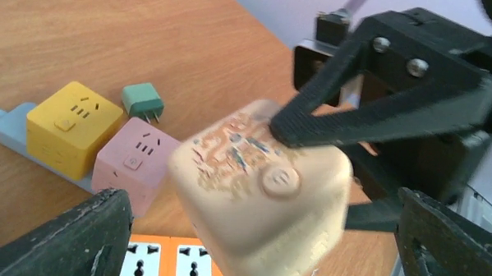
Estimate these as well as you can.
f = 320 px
To wedge a folded napkin into the gap between the beige cube plug and the pink socket cube at <132, 162>, which side of the pink socket cube at <132, 162> should it go against, from the camera's view: right or left?
right
To blur out the green charger for privacy, which half of the image can stay sharp, right or left?
right
If the photo were cut along a vertical line running between the beige cube plug and the pink socket cube at <132, 162>, which piece would hold the beige cube plug, the right or left one?
right
To come at the green charger from its side facing the gripper, should you approach it from its left or right, in the camera's view?
right
